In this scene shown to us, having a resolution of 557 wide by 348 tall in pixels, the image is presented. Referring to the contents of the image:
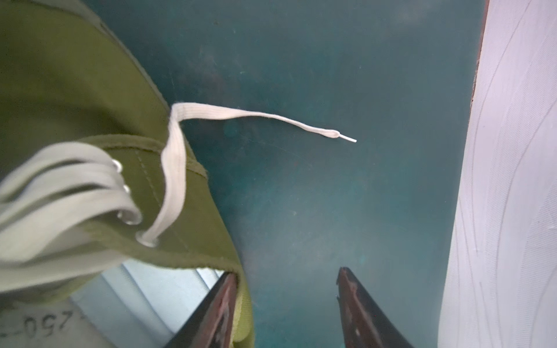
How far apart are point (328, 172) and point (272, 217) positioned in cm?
7.8

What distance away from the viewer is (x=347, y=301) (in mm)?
93

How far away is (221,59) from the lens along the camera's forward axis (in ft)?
0.52

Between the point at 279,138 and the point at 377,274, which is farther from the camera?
the point at 377,274

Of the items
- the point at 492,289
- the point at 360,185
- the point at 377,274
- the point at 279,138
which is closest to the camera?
the point at 279,138

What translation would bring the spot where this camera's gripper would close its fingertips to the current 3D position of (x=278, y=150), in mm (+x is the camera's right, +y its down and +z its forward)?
(-7, -70, 93)

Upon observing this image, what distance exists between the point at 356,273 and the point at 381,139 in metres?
0.16

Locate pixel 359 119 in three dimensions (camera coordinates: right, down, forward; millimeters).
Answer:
(93, -58, 231)

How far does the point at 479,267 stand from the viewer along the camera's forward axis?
330 mm

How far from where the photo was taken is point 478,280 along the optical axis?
33.0 cm

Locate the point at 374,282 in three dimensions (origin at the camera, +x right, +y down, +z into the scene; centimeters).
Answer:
(13.0, 14.1, 26.8)

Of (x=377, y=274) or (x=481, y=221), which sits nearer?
(x=377, y=274)

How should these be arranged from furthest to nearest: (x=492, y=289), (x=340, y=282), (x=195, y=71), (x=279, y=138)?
(x=492, y=289) → (x=279, y=138) → (x=195, y=71) → (x=340, y=282)

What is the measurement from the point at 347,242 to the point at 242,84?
0.661 ft

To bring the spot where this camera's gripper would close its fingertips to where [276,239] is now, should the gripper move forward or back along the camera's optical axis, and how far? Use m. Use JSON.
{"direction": "forward", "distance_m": 0.100}

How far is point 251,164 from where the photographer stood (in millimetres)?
177

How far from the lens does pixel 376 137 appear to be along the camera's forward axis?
24.6cm

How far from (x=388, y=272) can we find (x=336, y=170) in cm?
17.3

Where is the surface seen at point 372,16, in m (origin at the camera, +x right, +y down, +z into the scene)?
(0.106, -0.168, 0.226)

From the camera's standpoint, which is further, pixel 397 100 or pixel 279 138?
pixel 397 100

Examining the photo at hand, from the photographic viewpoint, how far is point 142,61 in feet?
0.45

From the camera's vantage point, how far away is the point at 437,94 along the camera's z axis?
299mm

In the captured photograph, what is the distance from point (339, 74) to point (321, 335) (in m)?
0.28

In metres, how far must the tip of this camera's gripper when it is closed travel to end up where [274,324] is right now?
0.14

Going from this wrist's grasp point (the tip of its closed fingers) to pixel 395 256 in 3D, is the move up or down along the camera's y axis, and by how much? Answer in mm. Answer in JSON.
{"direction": "down", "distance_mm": 64}

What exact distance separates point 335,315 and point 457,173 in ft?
1.04

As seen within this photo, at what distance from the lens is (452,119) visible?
0.33 m
